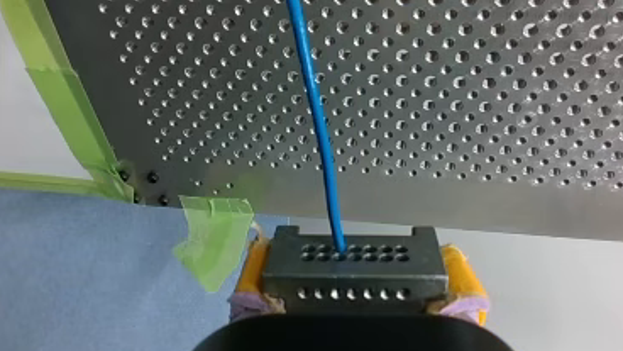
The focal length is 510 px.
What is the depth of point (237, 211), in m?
0.496
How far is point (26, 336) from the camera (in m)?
0.687
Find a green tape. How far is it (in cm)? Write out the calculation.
Location: (219, 216)
Edge pixels: (206, 288), (217, 199)
Size in pixels = √((217 - 206)² + (288 - 199)²) = 90 px
Actual size ≈ 8.5 cm
Distance from the camera = focal length · actual size / size in pixels = 510 · 8.5 / 90 = 48.2 cm
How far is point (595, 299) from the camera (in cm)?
64.0
